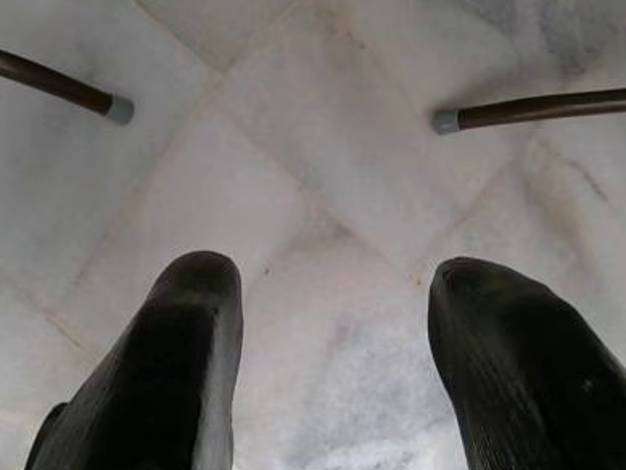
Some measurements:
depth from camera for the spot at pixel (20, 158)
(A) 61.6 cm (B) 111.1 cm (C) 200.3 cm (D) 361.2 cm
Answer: A
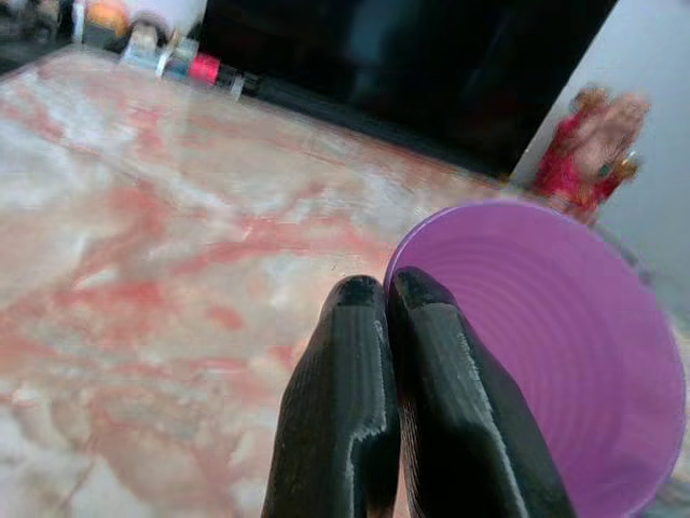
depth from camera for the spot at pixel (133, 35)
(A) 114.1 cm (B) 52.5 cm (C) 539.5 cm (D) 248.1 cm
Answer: A
